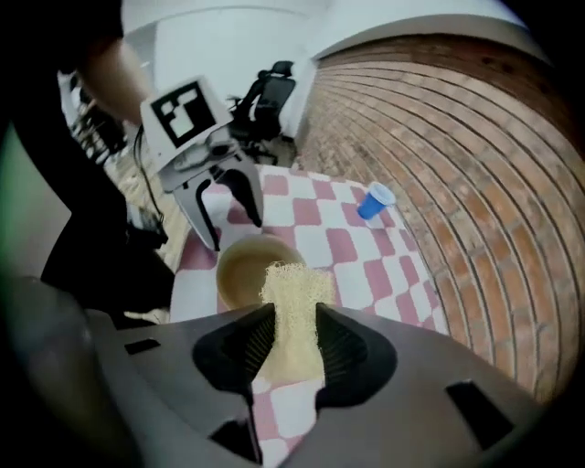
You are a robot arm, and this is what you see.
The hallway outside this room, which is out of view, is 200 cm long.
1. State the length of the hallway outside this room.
200 cm
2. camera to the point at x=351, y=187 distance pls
44.4 cm
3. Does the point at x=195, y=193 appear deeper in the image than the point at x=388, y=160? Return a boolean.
false
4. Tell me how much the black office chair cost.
The photo can't show what the chair cost.
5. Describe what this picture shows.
A gripper holds a pale yellow, rough-textured item over a table with a checkered cloth, where there is a round bowl and a blue cup, with a second gripper, a brick wall and a black office chair also in view.
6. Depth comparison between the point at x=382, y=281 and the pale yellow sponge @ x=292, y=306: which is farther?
the point at x=382, y=281
